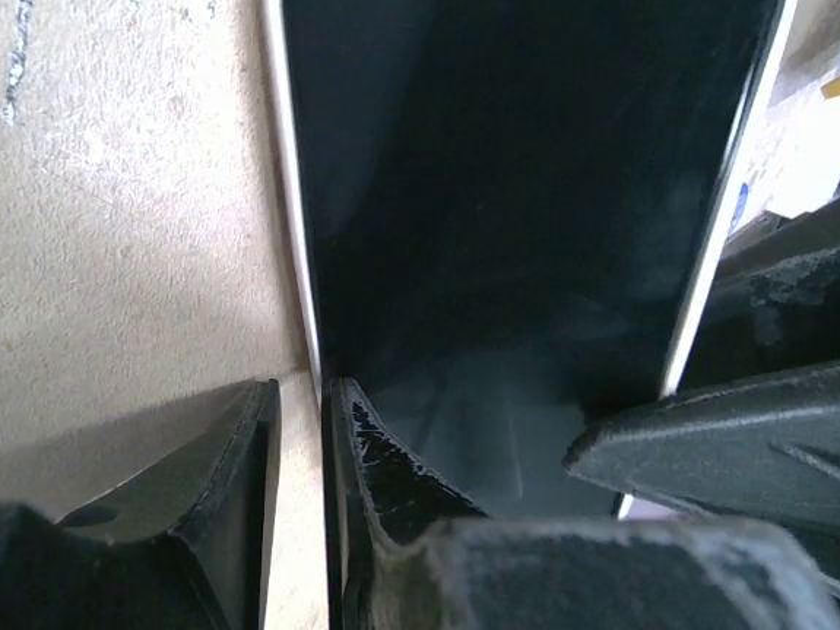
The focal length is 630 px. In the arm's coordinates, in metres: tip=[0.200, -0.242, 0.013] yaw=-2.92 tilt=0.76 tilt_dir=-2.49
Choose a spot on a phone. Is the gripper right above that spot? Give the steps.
Phone: at (526, 208)
Where the gripper would land: (281, 373)
Offset right in the image: about 0.039 m
Offset up in the image: about 0.045 m
Image right, in the arm's axes = (cos(yaw), sin(yaw)) = (cos(-2.92), sin(-2.92)) = (-0.976, -0.220)
Image up, in the arm's axes = (-sin(yaw), cos(yaw)) = (0.220, -0.976)
Move = offset right * image right + offset up * image up = 0.039 * (-0.976, -0.220) + 0.045 * (0.220, -0.976) = (-0.028, -0.053) m
New position = tip + move = (0.200, -0.242) + (-0.028, -0.053) = (0.172, -0.295) m
Length of the move = sqrt((-0.028)^2 + (-0.053)^2) = 0.060 m
Lined up (within 0.02 m)? 0.060 >= 0.02, so no
